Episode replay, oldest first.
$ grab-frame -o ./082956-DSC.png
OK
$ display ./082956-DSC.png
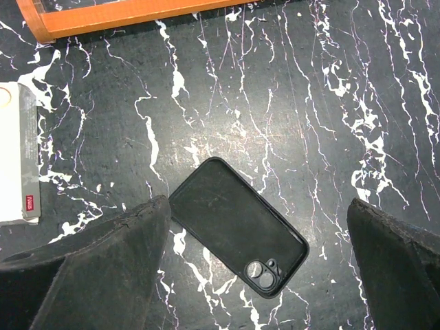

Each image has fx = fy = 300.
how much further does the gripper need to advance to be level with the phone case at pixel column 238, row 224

7.0 cm

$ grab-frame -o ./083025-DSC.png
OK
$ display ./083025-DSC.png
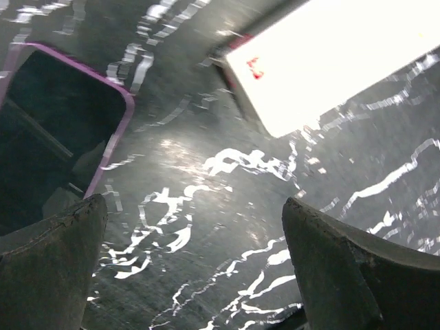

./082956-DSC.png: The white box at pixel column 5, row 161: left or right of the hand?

left

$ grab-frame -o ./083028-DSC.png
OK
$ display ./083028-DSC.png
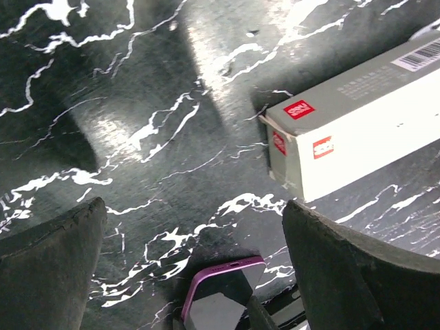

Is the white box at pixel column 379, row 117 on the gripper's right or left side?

right

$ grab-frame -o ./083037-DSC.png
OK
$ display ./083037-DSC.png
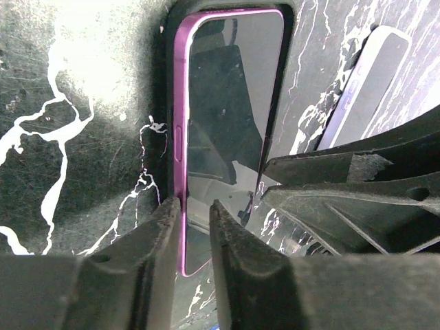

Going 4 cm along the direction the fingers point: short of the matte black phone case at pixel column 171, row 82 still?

nope

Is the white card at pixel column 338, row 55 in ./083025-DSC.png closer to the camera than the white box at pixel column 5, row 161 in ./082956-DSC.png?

yep

